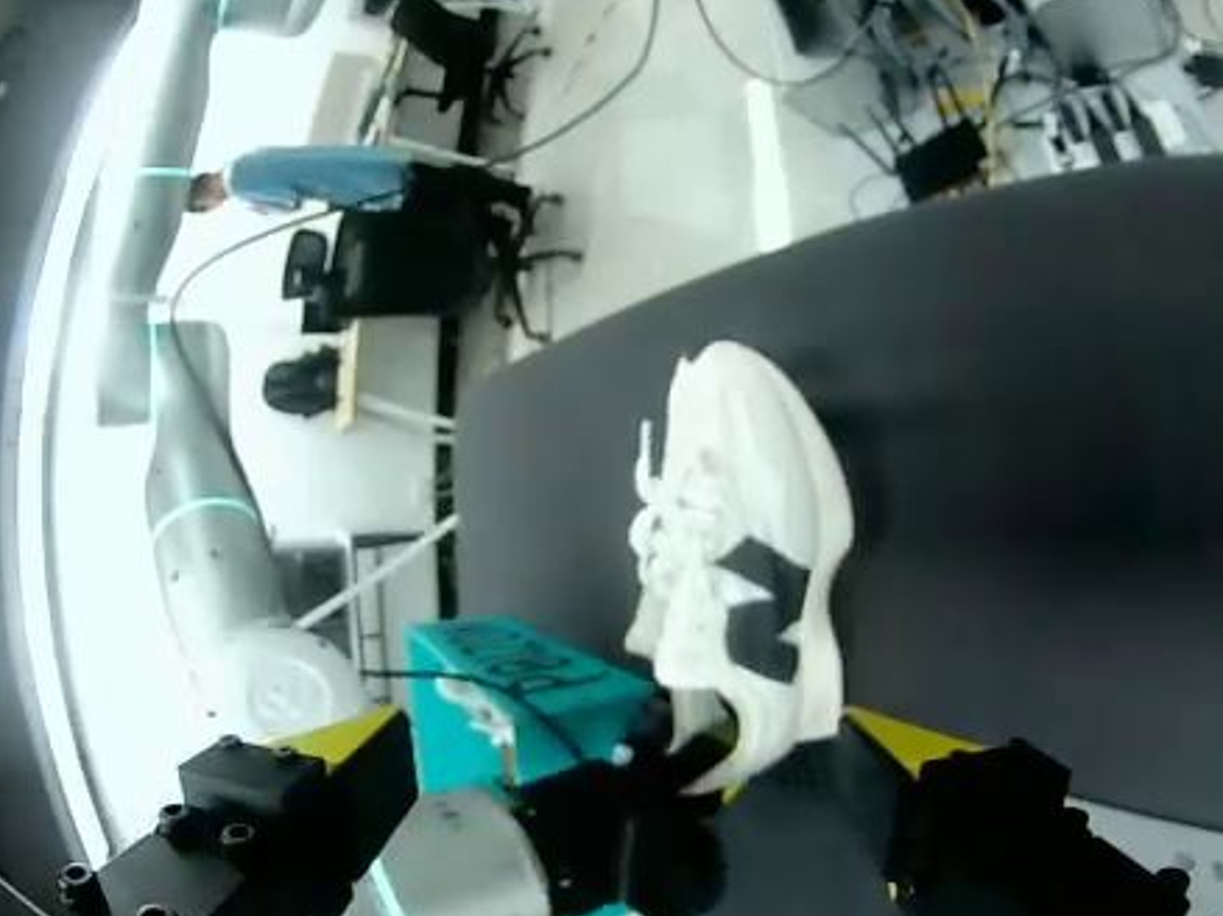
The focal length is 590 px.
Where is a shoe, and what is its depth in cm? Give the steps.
Location: (746, 520)
Endpoints: (640, 568), (836, 568)
Span in pixels = 836 - 640 = 196 px
Physical span ≈ 12.1 cm
Distance from the camera = focal length × physical span / span in pixels = 590 × 12.1 / 196 = 36.4 cm
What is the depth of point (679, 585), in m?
0.35
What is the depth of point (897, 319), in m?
0.35
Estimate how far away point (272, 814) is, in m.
0.07
